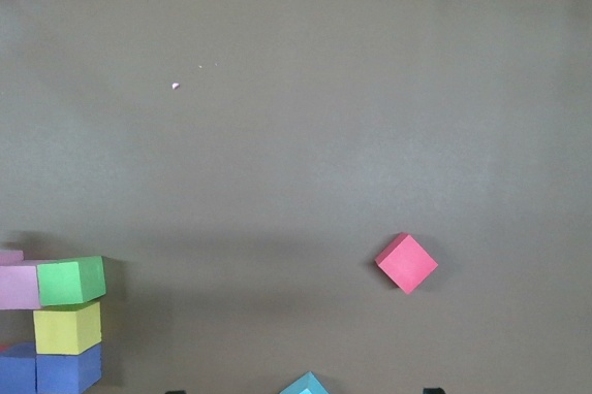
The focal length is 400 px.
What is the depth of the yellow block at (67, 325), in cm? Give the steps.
Physical size ~ 6.8 cm
Edges: (66, 305), (69, 353)
Apparent size = sqrt((69 - 66)**2 + (353 - 305)**2) = 48 px
Distance = focal length * physical size / apparent size = 400 * 6.8 / 48 = 56.7 cm
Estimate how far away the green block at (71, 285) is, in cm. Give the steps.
Physical size ~ 6.2 cm
Edges: (69, 259), (74, 304)
Apparent size = sqrt((74 - 69)**2 + (304 - 259)**2) = 45 px
Distance = focal length * physical size / apparent size = 400 * 6.2 / 45 = 55.1 cm
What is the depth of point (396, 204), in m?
0.595
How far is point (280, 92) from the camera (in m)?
0.578
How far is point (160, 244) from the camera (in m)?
0.602
